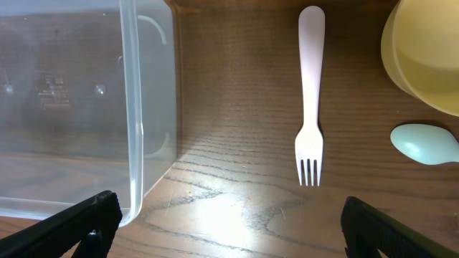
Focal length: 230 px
Q: Gust hitting the container seen at (88, 107) on its outward-facing side: would it move left or right in the photo?
1: left 2: right
A: 2
Q: Suppose the picture is rotated 270 degrees counterclockwise. Is the container seen at (88, 107) then in the bottom or top half?
1: bottom 2: top
A: 2
